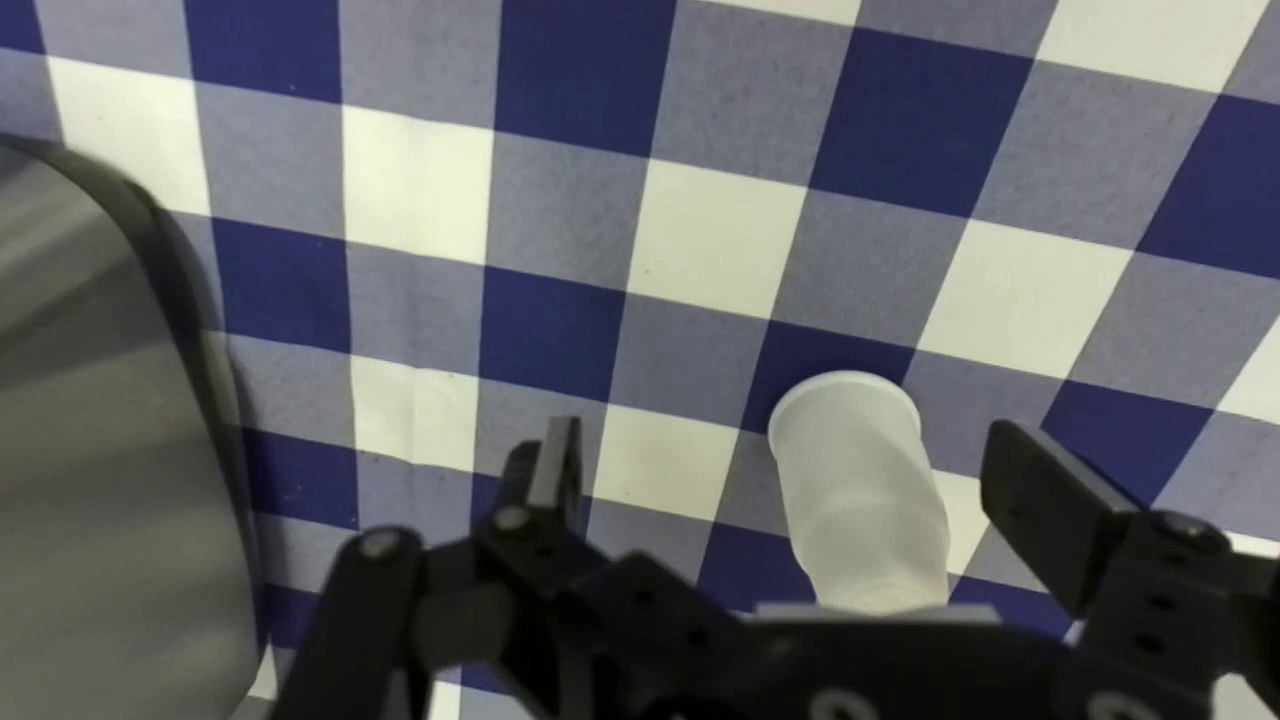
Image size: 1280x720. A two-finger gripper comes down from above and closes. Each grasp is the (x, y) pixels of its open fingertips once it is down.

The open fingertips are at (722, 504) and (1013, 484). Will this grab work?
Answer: Yes

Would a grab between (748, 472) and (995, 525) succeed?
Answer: Yes

